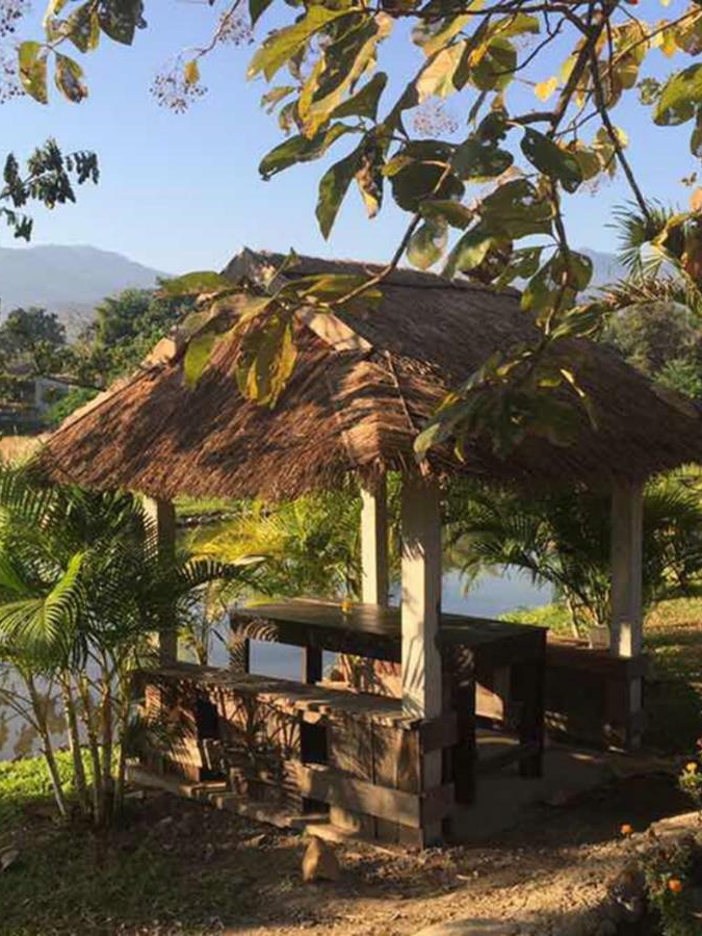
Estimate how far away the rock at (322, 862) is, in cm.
468.8
